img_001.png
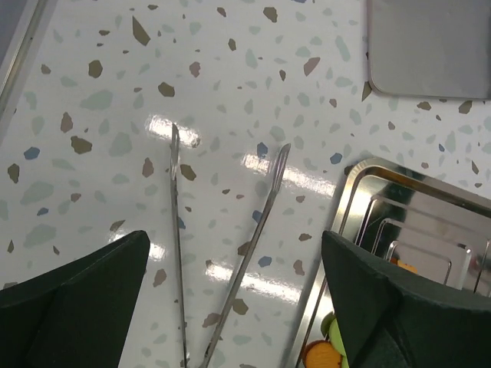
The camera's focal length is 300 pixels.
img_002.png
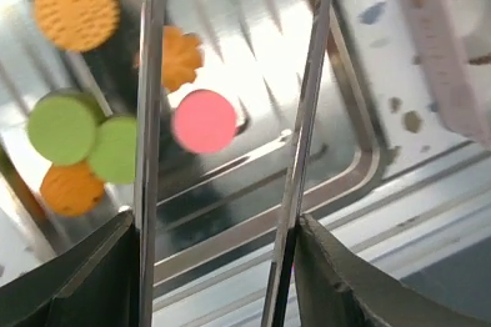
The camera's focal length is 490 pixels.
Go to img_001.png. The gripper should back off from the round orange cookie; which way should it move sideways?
Left
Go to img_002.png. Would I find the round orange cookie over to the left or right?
Left
